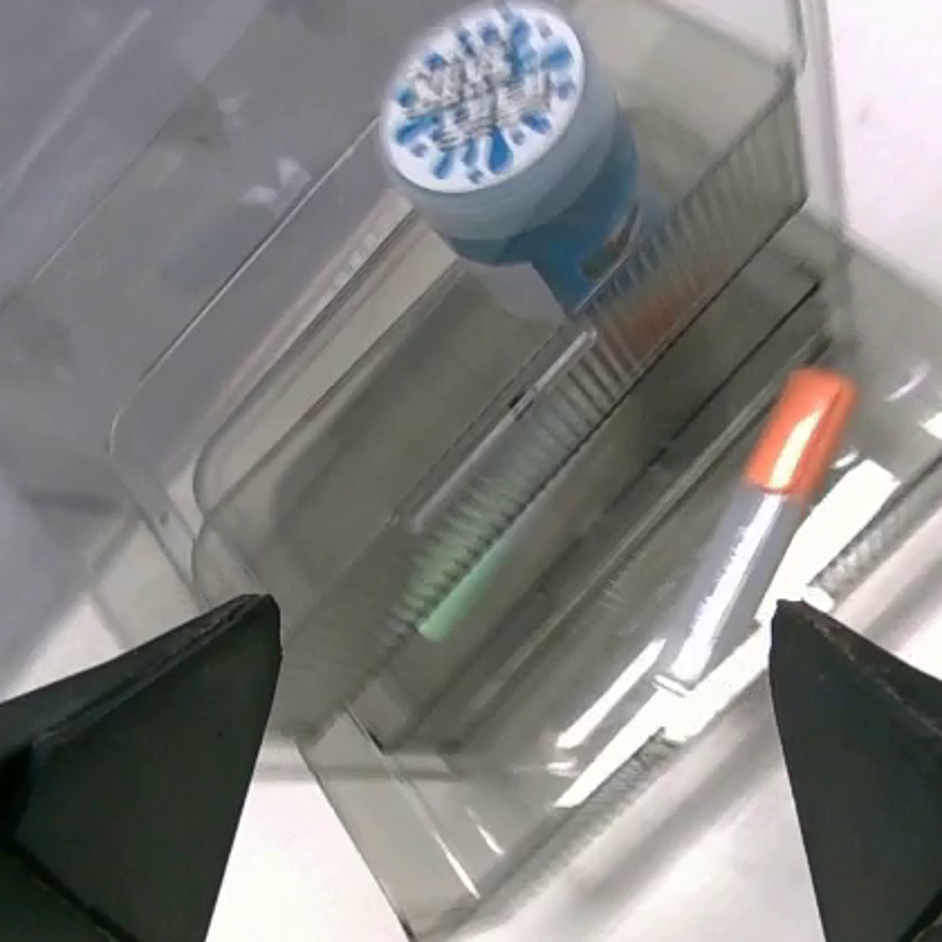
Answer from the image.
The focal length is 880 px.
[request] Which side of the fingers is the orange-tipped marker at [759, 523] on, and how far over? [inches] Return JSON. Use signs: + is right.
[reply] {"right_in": 2.8}
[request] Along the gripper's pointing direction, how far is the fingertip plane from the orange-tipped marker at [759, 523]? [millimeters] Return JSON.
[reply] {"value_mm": 96}
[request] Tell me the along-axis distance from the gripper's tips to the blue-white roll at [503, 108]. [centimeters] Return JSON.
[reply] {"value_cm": 14.1}
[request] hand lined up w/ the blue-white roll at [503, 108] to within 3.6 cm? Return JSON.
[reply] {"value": true}
